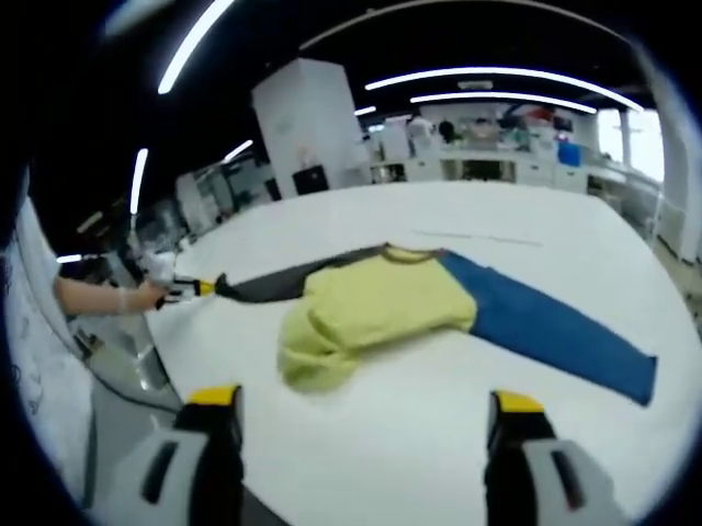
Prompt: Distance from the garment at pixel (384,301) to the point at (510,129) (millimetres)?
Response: approx. 6385 mm

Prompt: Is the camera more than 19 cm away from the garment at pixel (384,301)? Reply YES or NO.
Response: YES

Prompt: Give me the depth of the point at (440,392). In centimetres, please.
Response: approx. 21.0 cm

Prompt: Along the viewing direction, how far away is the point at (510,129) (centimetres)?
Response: approx. 383.9 cm

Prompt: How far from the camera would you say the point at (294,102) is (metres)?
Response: approx. 2.131 m

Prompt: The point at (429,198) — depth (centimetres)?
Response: approx. 76.5 cm

